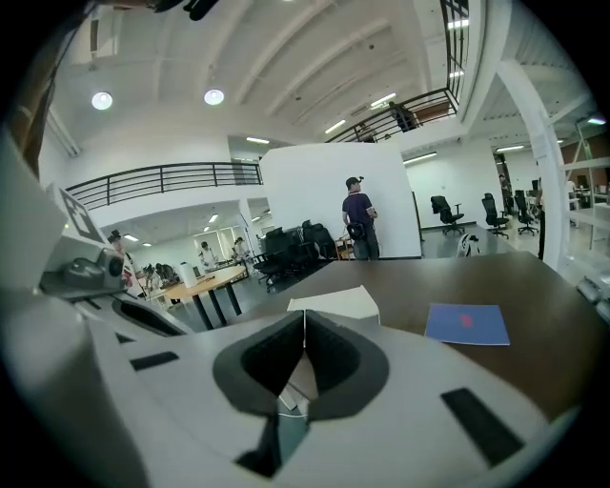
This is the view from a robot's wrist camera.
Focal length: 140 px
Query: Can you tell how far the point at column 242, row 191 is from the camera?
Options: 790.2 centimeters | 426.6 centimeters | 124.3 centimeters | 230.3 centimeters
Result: 426.6 centimeters
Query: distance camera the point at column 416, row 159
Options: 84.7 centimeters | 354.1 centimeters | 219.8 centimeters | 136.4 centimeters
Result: 354.1 centimeters
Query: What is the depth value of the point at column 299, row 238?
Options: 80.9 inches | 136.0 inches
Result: 136.0 inches
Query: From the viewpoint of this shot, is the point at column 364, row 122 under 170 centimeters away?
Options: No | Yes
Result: No
